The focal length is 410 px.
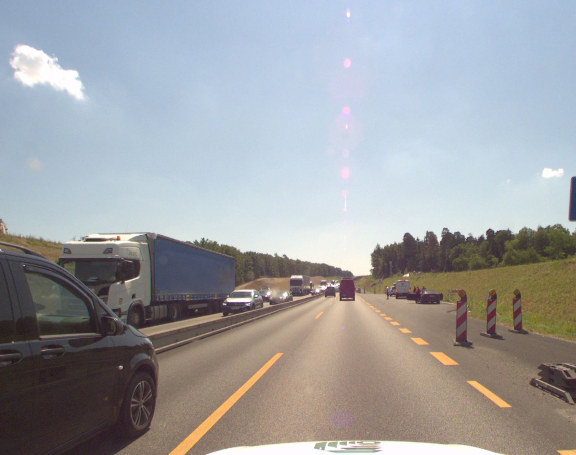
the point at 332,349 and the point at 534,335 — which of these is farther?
the point at 534,335

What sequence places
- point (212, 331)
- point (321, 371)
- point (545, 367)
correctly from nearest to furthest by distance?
1. point (545, 367)
2. point (321, 371)
3. point (212, 331)

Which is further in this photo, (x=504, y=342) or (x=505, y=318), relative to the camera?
(x=505, y=318)

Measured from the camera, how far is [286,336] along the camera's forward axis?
13163 mm

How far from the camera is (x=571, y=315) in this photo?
52.5 feet

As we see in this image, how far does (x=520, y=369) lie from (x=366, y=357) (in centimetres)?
320

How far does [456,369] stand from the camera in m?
6.97

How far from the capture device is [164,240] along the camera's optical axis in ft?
65.9

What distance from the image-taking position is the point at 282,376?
702cm

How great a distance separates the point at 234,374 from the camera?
24.3 ft

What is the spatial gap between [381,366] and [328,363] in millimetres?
1094

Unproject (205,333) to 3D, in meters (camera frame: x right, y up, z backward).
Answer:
(-2.67, -3.47, -13.66)

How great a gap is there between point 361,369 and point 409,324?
33.0 ft

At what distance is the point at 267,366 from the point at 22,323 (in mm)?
5445

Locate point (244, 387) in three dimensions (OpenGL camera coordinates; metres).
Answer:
(-0.67, -2.50, -6.34)

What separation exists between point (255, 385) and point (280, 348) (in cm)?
400

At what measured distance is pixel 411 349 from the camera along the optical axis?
9584mm

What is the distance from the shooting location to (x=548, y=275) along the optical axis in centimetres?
2469

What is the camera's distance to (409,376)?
6.47 metres

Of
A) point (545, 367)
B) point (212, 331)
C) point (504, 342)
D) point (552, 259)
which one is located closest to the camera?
point (545, 367)

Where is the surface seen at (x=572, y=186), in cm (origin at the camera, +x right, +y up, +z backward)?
(386, 57, -521)

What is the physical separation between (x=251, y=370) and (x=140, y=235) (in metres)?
13.3

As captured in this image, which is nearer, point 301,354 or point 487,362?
point 487,362
